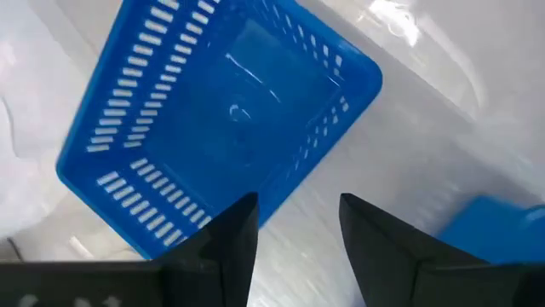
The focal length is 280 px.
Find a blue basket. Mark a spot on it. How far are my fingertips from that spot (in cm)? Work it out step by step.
Where the fingertips would meet: at (300, 204), depth ≈ 11.0 cm
Blue basket: at (232, 89), depth ≈ 18.6 cm
Ahead = object depth - fingertip depth = 18.6 - 11.0 = 7.6 cm
Right of the fingertips ≈ -3.9 cm
Down from the fingertips ≈ -6.4 cm
Distance = √(ahead² + right² + down²) = √(7.6² + (-3.9)² + (-6.4)²) = 10.7 cm
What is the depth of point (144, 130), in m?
0.198
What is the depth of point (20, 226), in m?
0.282
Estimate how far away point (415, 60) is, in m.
0.154
